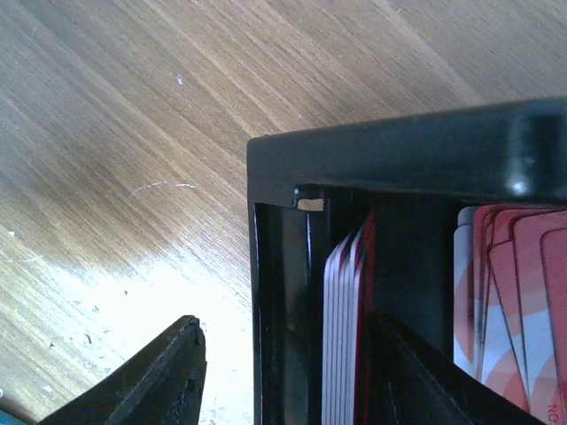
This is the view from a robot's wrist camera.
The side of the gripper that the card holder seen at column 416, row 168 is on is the right.
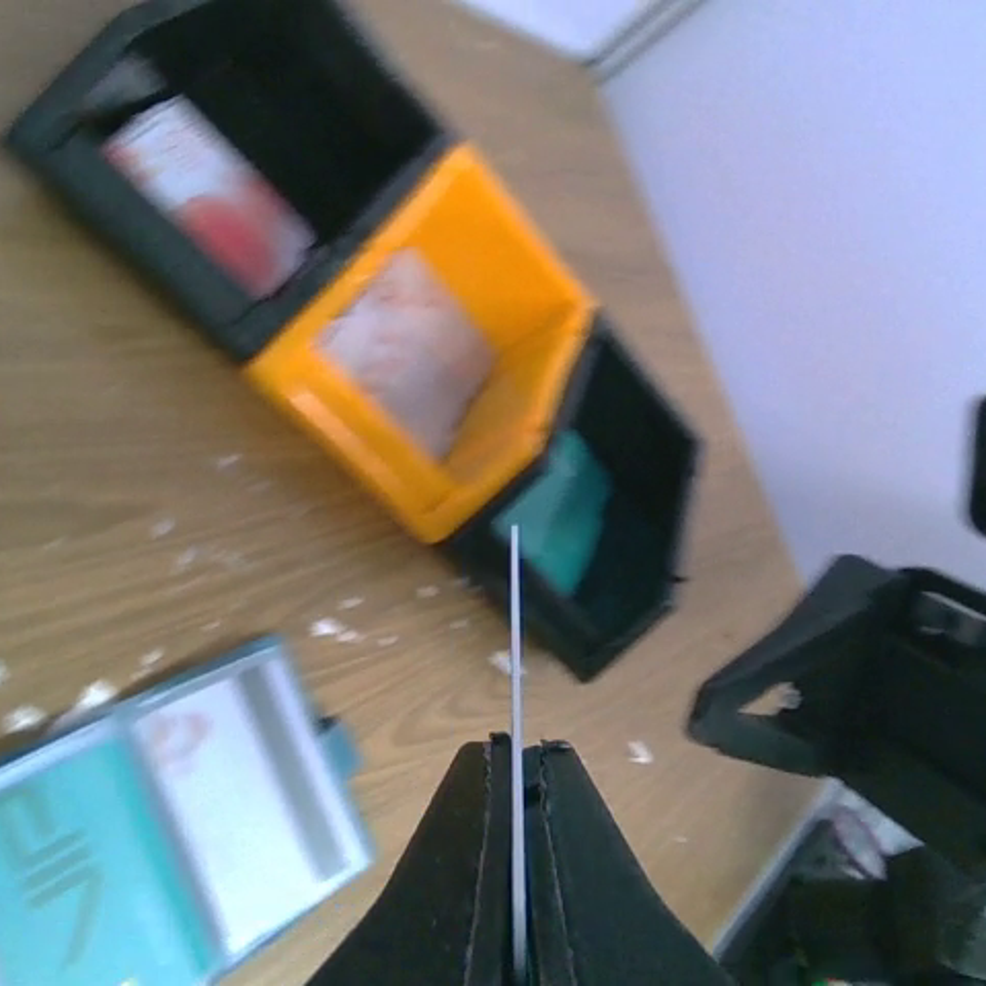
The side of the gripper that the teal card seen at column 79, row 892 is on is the left.
